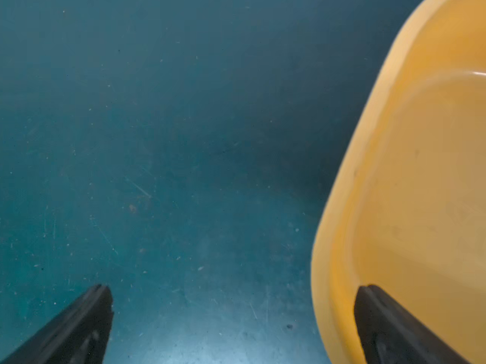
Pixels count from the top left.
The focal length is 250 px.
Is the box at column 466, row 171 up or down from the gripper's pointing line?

Up.

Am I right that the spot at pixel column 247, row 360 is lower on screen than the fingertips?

Yes.

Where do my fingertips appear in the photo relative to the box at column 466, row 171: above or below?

Below.

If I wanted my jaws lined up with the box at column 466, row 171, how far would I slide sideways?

Right: 12.6 centimetres.

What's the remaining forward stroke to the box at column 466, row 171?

5.6 centimetres.

